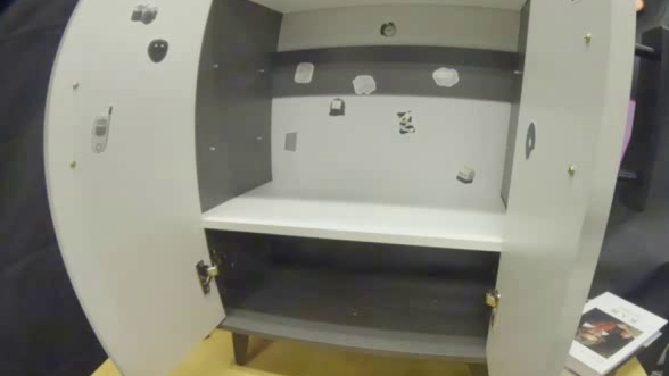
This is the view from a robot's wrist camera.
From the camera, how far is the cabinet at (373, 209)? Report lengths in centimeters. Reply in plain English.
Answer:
From the lens, the cabinet at (373, 209) is about 54.8 centimeters away.
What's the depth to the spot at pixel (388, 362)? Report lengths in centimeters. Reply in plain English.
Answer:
Looking through the camera, the spot at pixel (388, 362) is about 60.7 centimeters away.
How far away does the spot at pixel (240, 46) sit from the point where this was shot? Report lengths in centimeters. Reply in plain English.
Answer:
The range from the camera to the spot at pixel (240, 46) is 58.1 centimeters.
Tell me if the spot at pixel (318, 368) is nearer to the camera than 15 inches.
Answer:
No.
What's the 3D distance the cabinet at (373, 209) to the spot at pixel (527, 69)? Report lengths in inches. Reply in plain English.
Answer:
The spot at pixel (527, 69) lies at a distance from the cabinet at (373, 209) of about 12.4 inches.
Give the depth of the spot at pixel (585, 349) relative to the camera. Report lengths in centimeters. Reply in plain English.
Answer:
The spot at pixel (585, 349) appears at a camera distance of 41.9 centimeters.
